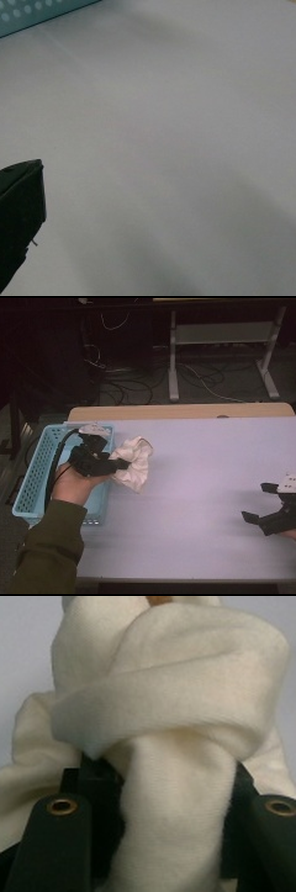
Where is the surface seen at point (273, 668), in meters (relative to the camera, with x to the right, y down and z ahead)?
(0.028, -0.017, 0.083)

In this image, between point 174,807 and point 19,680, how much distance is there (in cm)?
24.9

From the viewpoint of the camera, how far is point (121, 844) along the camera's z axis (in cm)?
7.6

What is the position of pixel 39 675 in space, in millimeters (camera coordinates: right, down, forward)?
(-90, -57, 292)

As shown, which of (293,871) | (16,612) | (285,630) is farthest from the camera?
(285,630)

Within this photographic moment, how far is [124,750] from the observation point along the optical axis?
0.08 metres

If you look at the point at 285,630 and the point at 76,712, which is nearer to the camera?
the point at 76,712

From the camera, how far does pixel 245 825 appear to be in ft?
0.25

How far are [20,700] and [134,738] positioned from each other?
226mm

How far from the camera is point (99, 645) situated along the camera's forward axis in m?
0.09

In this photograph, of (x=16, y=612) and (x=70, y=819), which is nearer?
(x=70, y=819)

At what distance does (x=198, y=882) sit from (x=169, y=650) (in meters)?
0.05

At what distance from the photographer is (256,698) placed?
3.11 inches

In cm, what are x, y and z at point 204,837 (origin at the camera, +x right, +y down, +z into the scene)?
(1.1, 1.8, 7.4)

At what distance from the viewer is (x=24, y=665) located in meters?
0.29

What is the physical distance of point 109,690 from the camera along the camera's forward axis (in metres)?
0.08

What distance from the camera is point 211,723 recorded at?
0.08m

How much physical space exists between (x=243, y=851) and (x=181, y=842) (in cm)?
1.4

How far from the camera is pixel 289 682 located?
341 millimetres

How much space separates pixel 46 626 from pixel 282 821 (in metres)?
0.30

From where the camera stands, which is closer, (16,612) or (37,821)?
(37,821)

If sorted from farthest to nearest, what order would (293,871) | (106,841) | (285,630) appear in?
(285,630) > (106,841) > (293,871)
